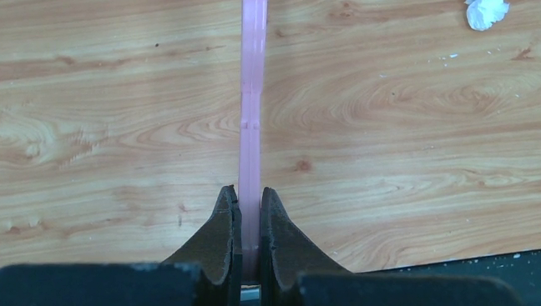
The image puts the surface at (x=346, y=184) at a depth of 375 mm.
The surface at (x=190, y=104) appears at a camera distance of 373 mm.
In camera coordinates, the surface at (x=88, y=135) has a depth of 367 mm.
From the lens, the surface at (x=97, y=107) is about 369 mm away.
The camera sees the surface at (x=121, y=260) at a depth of 361 mm.
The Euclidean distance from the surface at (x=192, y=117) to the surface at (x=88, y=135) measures 110 mm.
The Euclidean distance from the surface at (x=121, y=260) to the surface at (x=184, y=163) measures 118 mm.
